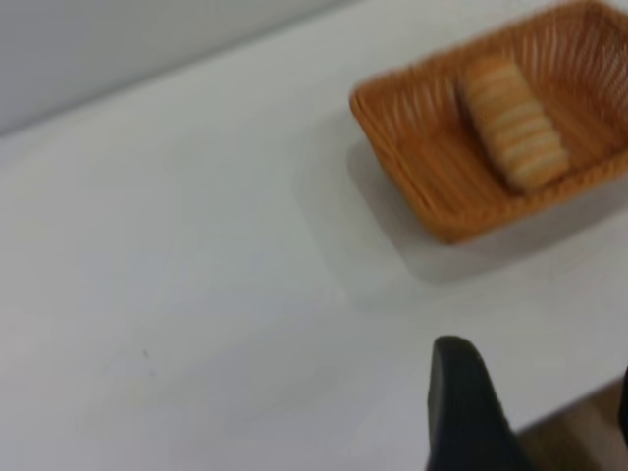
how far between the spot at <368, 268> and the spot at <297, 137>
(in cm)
I get 19.3 centimeters.
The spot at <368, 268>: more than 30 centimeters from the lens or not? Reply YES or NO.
YES
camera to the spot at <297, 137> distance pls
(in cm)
About 69.3 centimeters from the camera.
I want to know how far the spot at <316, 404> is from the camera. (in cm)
Looks like 52.5 centimeters.
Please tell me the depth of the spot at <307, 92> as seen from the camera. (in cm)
The camera is 73.3 centimeters from the spot at <307, 92>.
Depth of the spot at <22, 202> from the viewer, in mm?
Around 689 millimeters.
